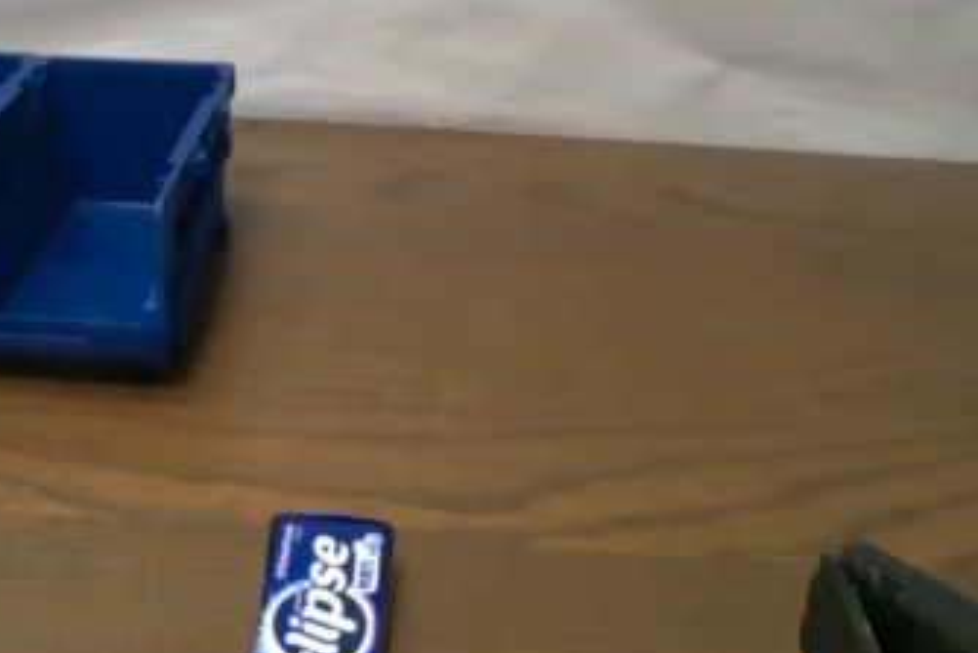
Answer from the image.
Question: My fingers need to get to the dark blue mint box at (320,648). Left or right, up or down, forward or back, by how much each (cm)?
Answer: 1.5cm left; 14.3cm down; 10.2cm forward

